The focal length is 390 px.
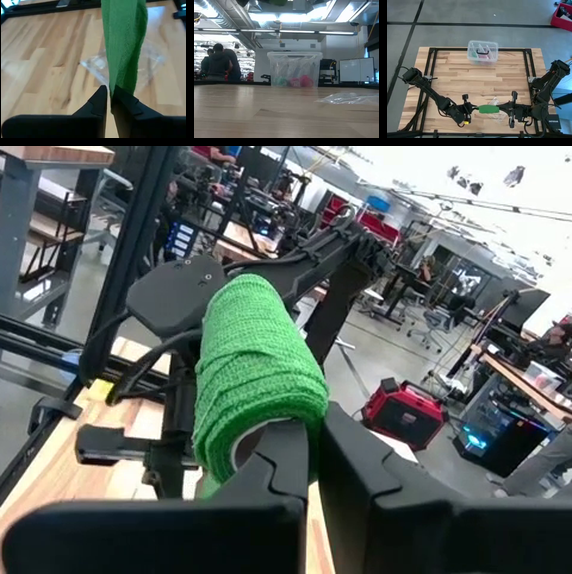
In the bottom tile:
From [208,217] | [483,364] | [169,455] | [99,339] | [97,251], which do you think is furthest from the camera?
[483,364]

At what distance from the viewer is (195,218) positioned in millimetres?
2058

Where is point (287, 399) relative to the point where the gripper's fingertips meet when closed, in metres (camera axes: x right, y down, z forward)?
(-0.005, -0.008, -0.017)

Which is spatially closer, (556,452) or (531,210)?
(556,452)

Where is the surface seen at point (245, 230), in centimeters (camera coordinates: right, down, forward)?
(-25.5, -81.8, 242.7)

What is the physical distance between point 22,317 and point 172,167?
1172 millimetres

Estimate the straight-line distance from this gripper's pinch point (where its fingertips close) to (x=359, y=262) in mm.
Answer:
442

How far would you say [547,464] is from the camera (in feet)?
9.267

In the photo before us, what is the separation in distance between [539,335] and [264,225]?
2.860 metres

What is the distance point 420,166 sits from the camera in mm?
5044

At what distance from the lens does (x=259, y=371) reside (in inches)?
3.94

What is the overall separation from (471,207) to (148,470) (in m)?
5.713

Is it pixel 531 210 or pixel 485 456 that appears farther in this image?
pixel 531 210

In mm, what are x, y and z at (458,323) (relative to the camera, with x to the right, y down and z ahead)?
(2219, -471, 5082)

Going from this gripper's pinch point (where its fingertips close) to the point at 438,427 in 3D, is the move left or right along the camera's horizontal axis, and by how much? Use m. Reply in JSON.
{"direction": "right", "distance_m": 1.076}

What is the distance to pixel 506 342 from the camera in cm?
376.9

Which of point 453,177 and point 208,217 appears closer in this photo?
point 208,217

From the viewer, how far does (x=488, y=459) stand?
10.812 ft

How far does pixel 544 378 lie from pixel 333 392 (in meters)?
1.883

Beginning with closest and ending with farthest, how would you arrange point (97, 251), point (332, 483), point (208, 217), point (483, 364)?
point (332, 483) → point (208, 217) → point (97, 251) → point (483, 364)

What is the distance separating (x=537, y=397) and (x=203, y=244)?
9.057 ft

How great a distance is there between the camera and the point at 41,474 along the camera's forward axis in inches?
17.78

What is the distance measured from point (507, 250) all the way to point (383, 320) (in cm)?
173.5

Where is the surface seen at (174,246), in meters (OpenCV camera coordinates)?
(-0.607, -0.618, 2.065)

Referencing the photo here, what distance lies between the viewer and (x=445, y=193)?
509.3 centimetres

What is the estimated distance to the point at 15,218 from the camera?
41.89 inches

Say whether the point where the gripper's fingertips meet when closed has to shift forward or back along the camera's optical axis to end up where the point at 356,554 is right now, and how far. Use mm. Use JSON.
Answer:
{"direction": "back", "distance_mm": 44}
